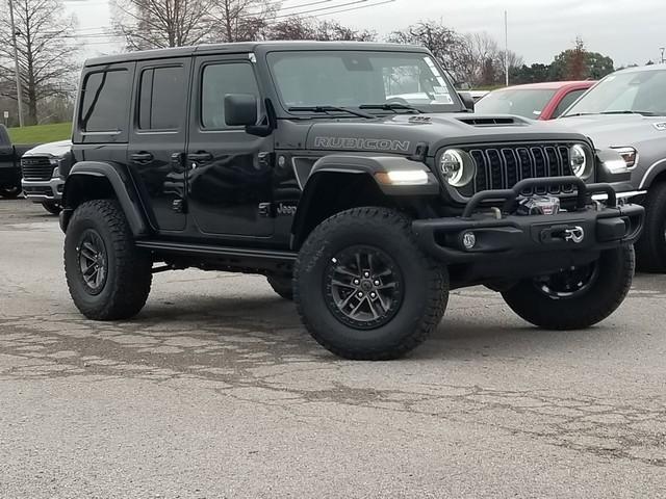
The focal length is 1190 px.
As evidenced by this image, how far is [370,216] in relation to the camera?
682cm

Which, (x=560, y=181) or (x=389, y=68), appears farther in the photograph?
(x=389, y=68)

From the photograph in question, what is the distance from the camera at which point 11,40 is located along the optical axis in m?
74.9

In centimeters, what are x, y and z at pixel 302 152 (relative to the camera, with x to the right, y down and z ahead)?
(-19, -60, 734)

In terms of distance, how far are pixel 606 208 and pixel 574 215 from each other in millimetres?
425

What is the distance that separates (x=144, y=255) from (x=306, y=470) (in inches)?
165

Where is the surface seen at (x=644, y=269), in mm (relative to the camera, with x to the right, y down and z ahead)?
(2828, 184, 10758)

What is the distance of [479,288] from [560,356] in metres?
3.27

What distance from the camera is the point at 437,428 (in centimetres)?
544

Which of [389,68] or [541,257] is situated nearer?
[541,257]

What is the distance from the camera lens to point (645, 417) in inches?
219

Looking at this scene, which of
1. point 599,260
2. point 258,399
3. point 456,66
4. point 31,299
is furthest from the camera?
point 456,66

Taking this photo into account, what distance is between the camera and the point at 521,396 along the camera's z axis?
19.7 ft

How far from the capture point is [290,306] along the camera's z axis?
9.59 meters

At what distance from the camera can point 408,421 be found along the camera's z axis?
18.3 ft

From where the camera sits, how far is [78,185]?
9.10 meters

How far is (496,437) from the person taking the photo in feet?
17.3

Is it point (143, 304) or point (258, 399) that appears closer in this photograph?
point (258, 399)

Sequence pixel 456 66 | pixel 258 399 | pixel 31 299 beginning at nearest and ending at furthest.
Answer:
pixel 258 399
pixel 31 299
pixel 456 66

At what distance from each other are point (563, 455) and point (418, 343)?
6.37 feet

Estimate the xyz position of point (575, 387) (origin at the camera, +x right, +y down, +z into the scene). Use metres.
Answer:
(1.27, 0.72, 6.21)

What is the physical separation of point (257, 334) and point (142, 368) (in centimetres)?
130

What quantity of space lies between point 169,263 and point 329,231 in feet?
7.48
